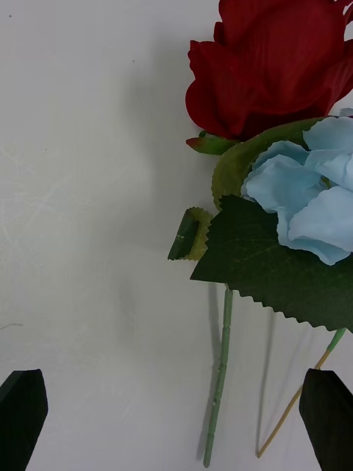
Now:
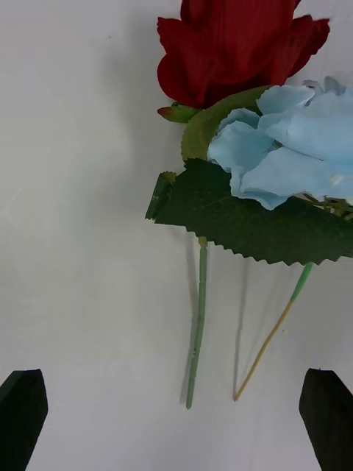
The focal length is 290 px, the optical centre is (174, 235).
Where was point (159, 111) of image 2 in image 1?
[188, 142]
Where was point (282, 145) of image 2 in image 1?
[335, 184]
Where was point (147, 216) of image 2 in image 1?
[170, 257]
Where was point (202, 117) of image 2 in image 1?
[238, 149]
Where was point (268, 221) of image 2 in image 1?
[325, 276]
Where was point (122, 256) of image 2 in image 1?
[138, 297]
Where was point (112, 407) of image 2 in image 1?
[121, 465]
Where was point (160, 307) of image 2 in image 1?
[178, 352]
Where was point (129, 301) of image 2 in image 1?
[144, 346]
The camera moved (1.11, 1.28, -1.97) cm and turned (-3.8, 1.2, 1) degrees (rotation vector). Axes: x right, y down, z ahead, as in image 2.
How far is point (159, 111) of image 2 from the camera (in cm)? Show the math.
Same point in image 1: (188, 142)
Lens distortion: small
With the camera's turn undone = (188, 142) rotated by (3.8, -1.2, -1) degrees = (180, 120)
Shift in x = 180 - 159 = 21 px
Pixels from centre = 180 - 174 = 6 px
Depth = (focal length * move right - pixels from centre * move ahead) / shift = (290 * 1.11 - 6 * (-1.97)) / 21 = (321.9 - (-11.82)) / 21 = 333.72 / 21 = 15.9 cm
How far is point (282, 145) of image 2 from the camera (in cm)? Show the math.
Same point in image 1: (335, 184)
Lens distortion: small
With the camera's turn undone = (335, 184) rotated by (3.8, -1.2, -1) degrees = (328, 162)
Shift in x = 328 - 282 = 46 px
Pixels from centre = 328 - 174 = 154 px
Depth = (focal length * move right - pixels from centre * move ahead) / shift = (290 * 1.11 - 154 * (-1.97)) / 46 = (321.9 - (-303.38)) / 46 = 625.28 / 46 = 13.6 cm
